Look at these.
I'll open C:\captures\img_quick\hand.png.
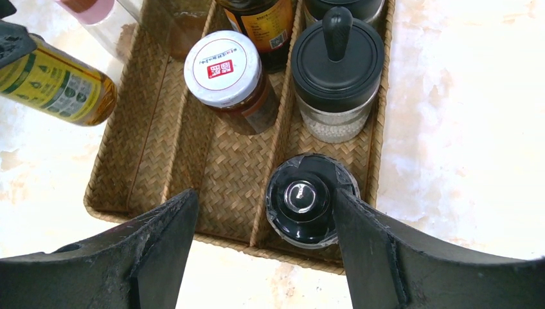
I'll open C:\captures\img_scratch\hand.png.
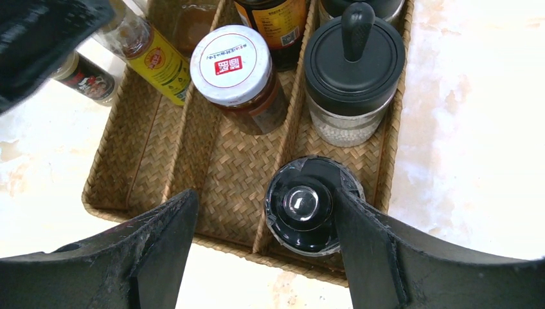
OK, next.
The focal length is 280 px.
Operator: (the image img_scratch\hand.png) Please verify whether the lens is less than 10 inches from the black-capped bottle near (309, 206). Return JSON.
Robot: {"estimate": true}
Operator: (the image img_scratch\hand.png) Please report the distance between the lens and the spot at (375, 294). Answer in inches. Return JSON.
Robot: {"estimate_in": 4}
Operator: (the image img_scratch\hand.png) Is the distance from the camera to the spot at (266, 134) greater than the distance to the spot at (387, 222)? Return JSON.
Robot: {"estimate": true}
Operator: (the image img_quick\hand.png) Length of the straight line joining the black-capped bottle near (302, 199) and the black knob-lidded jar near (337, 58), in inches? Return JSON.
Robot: {"estimate_in": 4}
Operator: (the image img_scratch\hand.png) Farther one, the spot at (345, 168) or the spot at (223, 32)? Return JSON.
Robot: {"estimate": "spot at (223, 32)"}
